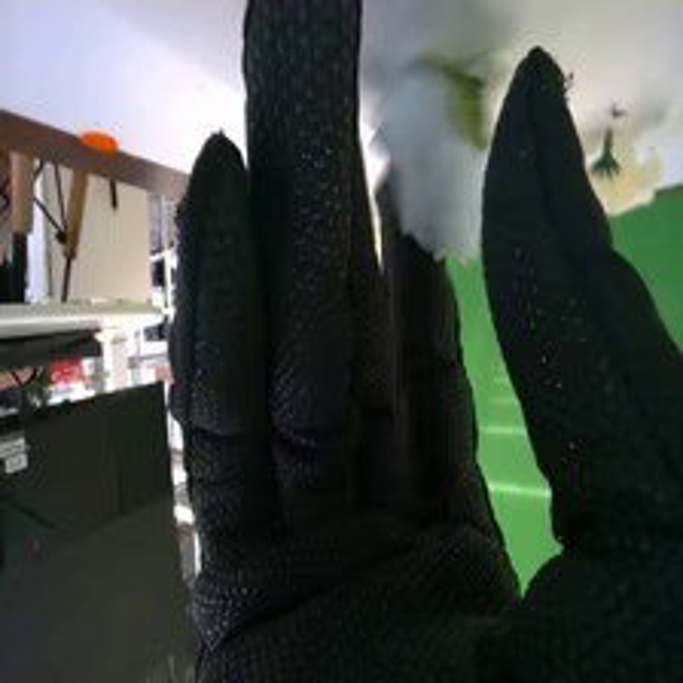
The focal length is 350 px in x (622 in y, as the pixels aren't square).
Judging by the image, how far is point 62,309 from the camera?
1.747 ft

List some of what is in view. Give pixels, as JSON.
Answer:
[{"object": "white flower", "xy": [422, 160]}]

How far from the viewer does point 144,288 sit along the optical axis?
1.813 m

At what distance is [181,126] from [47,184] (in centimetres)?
95.3

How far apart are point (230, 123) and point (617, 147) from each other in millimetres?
192

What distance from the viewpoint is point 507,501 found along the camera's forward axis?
1198 mm

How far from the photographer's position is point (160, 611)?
0.773m

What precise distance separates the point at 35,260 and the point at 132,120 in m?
0.959

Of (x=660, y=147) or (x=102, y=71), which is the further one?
(x=660, y=147)

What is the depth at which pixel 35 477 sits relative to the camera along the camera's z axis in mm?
618

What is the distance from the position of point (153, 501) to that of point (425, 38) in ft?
2.790

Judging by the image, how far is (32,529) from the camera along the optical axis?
611 millimetres

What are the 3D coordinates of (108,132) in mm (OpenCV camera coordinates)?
(-92, -45, 133)

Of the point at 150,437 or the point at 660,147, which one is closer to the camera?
the point at 660,147

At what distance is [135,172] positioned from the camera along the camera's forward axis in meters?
0.162

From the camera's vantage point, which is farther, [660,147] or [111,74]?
[660,147]

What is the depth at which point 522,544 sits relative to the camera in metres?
1.177

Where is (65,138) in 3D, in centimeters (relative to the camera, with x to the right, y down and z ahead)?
(-10.8, -4.4, 13.3)
